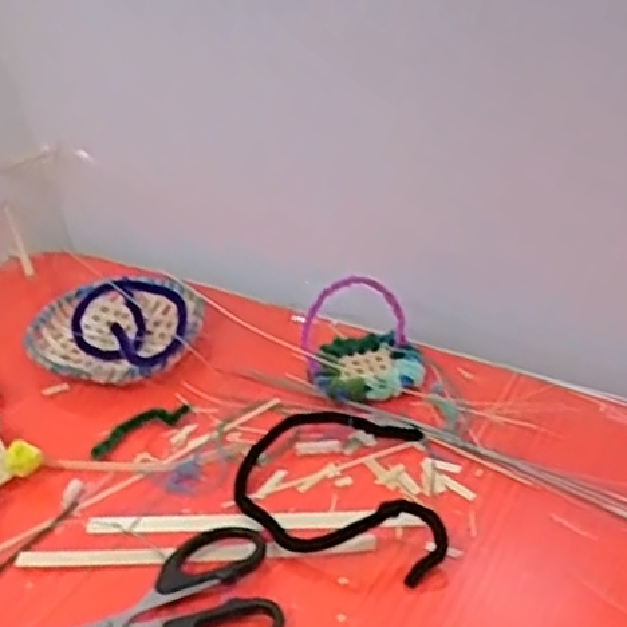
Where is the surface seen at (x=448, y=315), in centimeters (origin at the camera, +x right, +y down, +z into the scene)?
(9.4, 0.1, 60.4)

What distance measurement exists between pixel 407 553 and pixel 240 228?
0.32m

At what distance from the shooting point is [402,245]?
1.890 feet

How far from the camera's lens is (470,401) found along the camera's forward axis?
50.2 centimetres

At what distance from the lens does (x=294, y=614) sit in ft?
1.26

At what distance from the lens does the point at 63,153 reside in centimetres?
70.8

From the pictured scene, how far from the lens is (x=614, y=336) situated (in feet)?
1.82

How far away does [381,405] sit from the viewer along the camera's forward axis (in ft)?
1.65

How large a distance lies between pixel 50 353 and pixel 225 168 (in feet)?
0.57

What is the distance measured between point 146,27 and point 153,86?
1.93 inches

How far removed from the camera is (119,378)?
21.61 inches

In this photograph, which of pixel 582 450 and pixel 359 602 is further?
pixel 582 450

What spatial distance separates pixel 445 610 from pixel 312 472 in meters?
0.11

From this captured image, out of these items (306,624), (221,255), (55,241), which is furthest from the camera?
(55,241)

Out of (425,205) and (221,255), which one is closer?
(425,205)

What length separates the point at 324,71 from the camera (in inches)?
19.04

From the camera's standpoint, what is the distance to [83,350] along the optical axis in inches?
22.44

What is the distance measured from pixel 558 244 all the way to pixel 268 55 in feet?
0.65

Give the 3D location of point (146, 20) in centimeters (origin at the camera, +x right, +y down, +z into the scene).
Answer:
(-10.4, -18.3, 56.1)

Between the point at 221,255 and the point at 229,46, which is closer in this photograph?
the point at 229,46

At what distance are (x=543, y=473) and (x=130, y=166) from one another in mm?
397

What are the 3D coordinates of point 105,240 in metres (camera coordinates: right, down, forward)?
(-0.177, -0.062, 0.758)

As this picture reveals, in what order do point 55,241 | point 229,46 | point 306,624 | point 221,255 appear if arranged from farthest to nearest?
point 55,241, point 221,255, point 229,46, point 306,624
